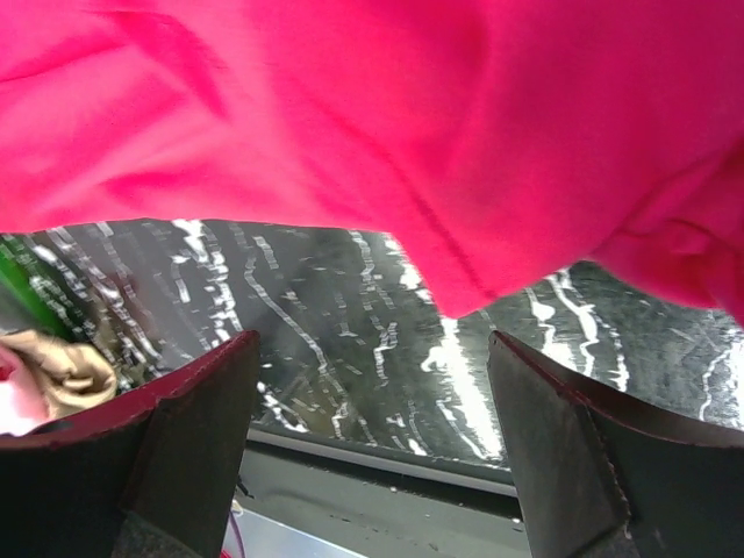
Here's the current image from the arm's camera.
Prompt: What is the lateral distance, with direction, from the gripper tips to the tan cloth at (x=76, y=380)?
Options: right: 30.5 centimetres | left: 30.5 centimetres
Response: left: 30.5 centimetres

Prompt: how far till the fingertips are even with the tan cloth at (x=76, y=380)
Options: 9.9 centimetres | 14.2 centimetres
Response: 14.2 centimetres

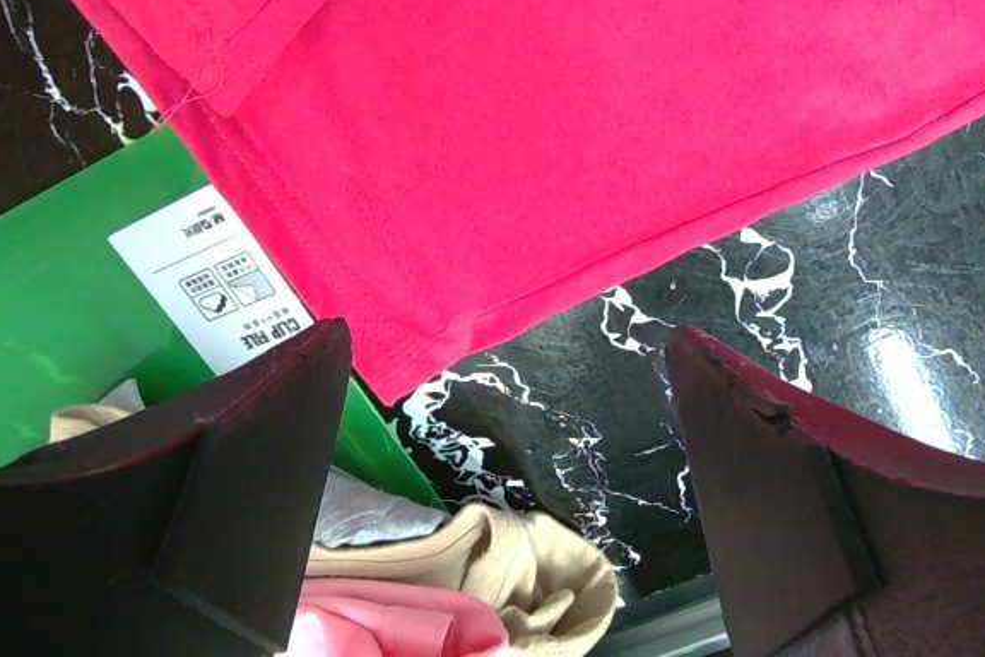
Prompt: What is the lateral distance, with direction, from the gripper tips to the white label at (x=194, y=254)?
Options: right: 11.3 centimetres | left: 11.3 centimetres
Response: left: 11.3 centimetres

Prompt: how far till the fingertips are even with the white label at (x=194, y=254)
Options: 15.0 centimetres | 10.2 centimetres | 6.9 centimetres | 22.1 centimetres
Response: 6.9 centimetres

